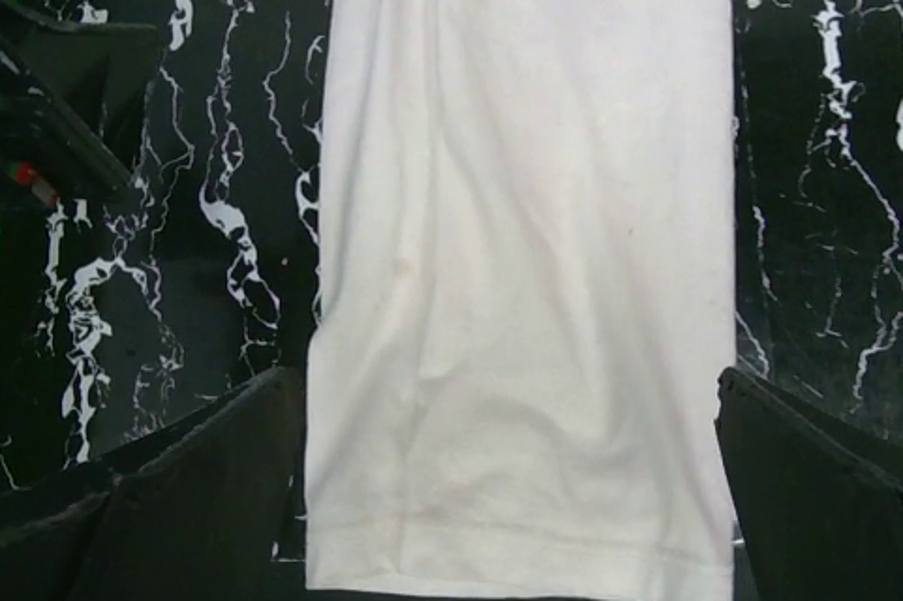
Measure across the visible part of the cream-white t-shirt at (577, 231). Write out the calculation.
Real size: about 20.0 cm
Opposite edges: (320, 231), (733, 231)
Size in the image = 733 - 320 = 413 px
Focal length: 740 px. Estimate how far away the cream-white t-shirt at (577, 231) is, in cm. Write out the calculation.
Depth = focal length * real size / size in the image = 740 * 20.0 / 413 = 35.8 cm
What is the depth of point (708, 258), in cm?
33.6
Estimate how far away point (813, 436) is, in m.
0.11
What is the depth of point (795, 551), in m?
0.11
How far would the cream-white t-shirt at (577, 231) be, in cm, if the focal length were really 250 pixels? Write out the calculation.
Depth = focal length * real size / size in the image = 250 * 20.0 / 413 = 12.1 cm
